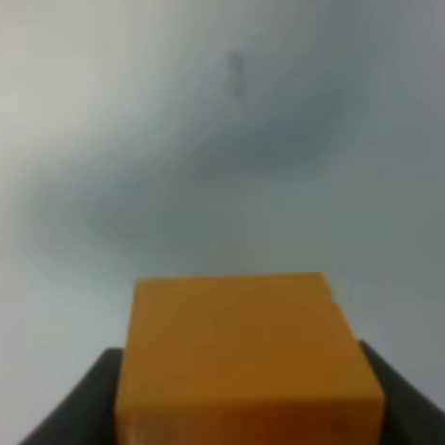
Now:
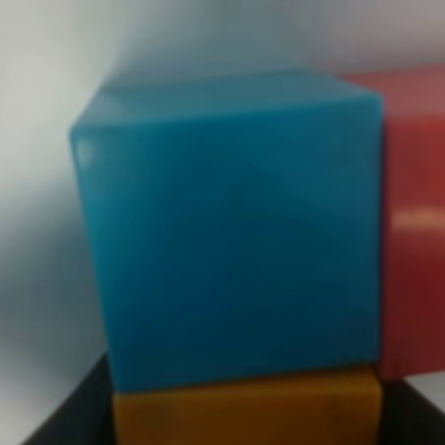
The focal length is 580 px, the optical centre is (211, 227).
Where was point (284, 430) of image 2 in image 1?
out of view
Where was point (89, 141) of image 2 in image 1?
moved
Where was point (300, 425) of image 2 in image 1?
out of view
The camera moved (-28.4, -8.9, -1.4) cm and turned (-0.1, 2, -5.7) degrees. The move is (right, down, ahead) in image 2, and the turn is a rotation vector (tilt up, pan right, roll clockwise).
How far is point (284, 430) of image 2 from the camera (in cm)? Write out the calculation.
Same point in image 1: out of view, so can't triangulate
Depth by eye ≈ 10.4 cm
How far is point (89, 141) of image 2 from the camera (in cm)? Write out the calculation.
Same point in image 1: it moved, so can't triangulate
Depth by eye ≈ 8.3 cm
